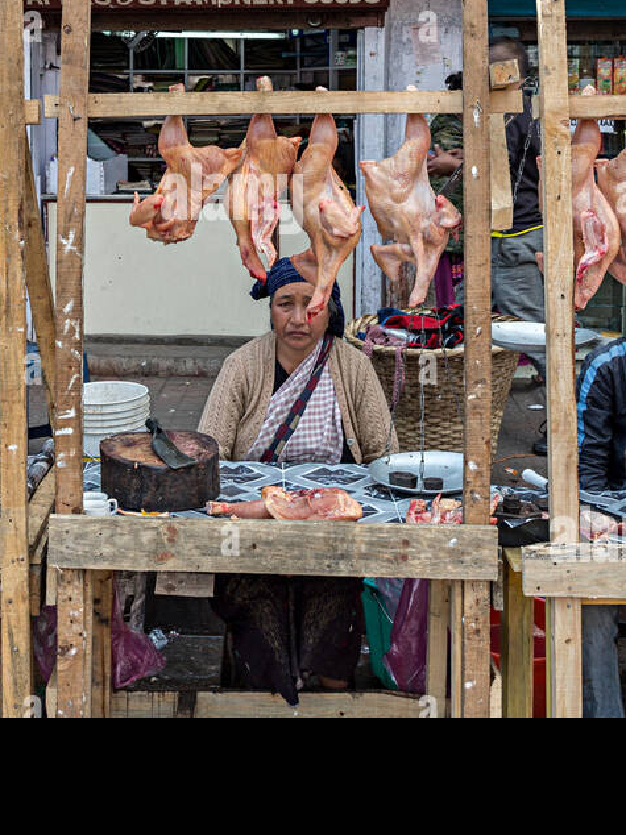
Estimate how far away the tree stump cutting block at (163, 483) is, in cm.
337.3
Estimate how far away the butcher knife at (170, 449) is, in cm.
342.4
